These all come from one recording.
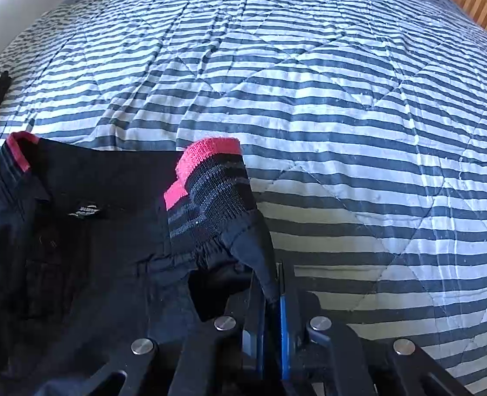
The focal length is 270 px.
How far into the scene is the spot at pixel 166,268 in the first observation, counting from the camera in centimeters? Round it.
16cm
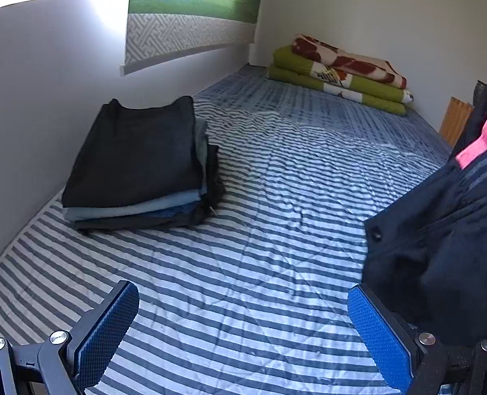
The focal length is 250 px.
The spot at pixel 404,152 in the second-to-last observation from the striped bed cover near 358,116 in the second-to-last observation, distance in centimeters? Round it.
5cm
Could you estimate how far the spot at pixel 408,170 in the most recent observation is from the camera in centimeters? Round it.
77cm
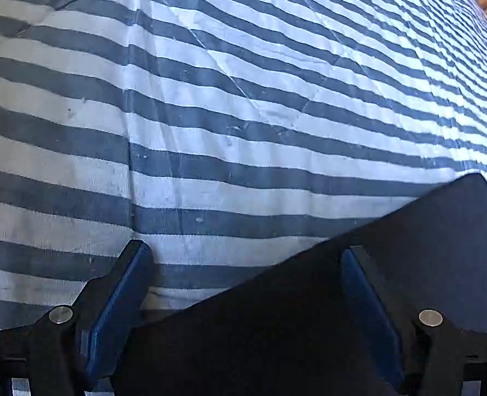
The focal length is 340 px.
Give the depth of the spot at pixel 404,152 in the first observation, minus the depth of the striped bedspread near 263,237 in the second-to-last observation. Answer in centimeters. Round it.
-26cm
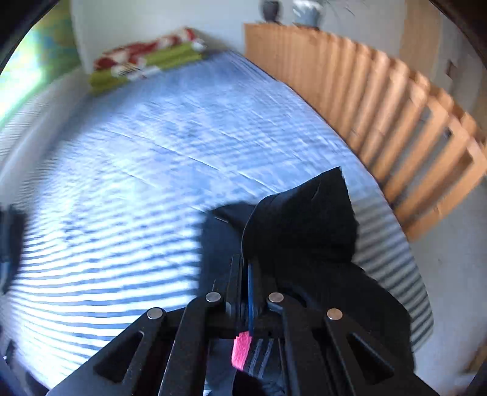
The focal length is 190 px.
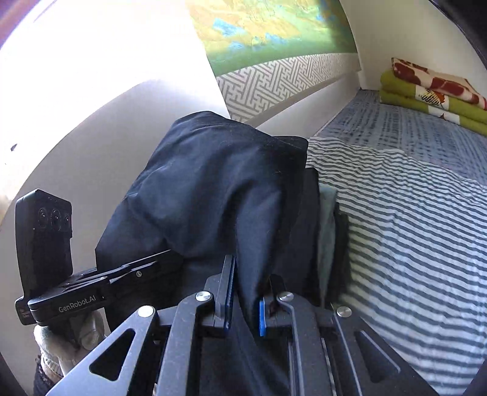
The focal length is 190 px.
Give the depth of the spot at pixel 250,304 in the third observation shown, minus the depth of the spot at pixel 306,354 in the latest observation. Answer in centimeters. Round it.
9cm
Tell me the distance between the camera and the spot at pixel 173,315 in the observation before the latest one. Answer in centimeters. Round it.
7cm
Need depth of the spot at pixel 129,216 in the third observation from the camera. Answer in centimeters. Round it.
12cm
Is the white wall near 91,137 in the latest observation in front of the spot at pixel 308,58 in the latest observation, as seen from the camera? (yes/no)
yes
